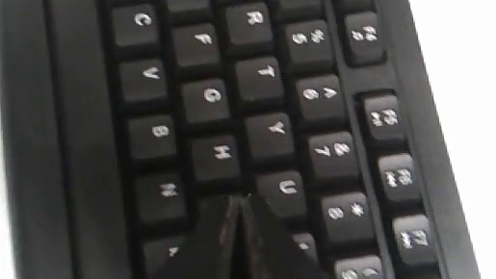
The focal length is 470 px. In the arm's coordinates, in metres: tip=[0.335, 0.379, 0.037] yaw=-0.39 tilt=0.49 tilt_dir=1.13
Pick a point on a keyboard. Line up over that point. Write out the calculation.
Keyboard: pixel (193, 55)
Where the gripper would land: (233, 243)
Gap right in the picture ~ -0.014 m
Gap up in the picture ~ 0.061 m
Picture right, in the arm's axes = (cos(yaw), sin(yaw)) = (cos(-0.39), sin(-0.39)) = (0.925, -0.380)
Picture up, in the arm's axes = (-sin(yaw), cos(yaw)) = (0.380, 0.925)
Move = gap right * picture right + gap up * picture up = -0.014 * (0.925, -0.380) + 0.061 * (0.380, 0.925) = (0.010, 0.062) m
New position = tip + move = (0.335, 0.379) + (0.010, 0.062) = (0.345, 0.441) m
Length of the move = sqrt(0.010**2 + 0.062**2) = 0.063 m
Lined up already (within 0.02 m)? 0.063 >= 0.02, so no
